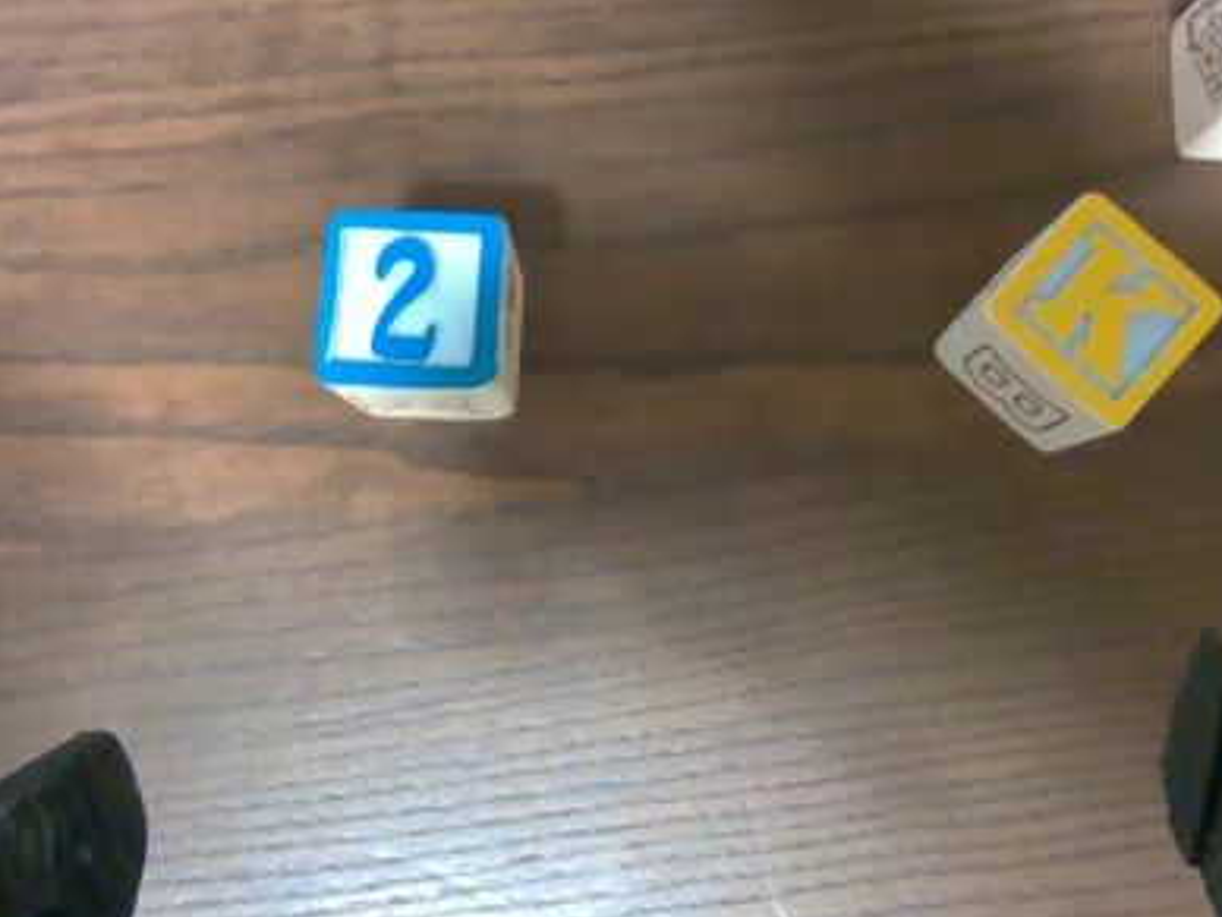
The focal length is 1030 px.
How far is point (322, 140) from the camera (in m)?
0.20
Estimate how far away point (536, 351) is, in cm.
19.8
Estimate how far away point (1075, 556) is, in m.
0.19
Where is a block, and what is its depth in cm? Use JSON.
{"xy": [1091, 316], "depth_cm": 16.8}
